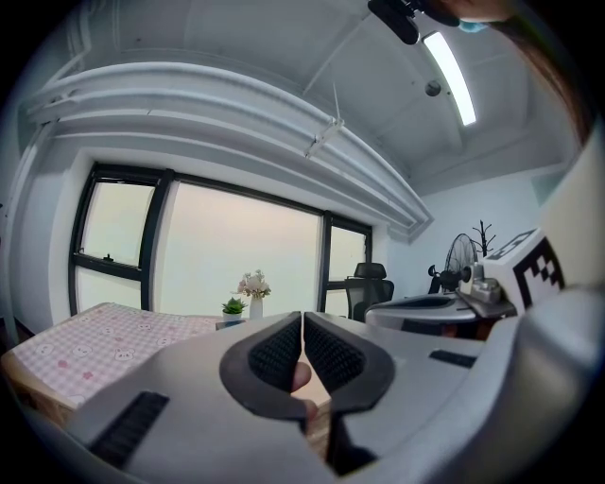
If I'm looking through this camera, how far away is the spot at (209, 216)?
Depth: 114.0 cm.
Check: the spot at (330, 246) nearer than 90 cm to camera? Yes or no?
no
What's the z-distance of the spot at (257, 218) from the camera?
Around 135.6 cm.
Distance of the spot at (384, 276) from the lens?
138.4 cm, roughly.
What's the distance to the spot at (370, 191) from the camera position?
I'd estimate 154.0 cm.
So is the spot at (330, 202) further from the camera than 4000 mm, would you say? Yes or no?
no
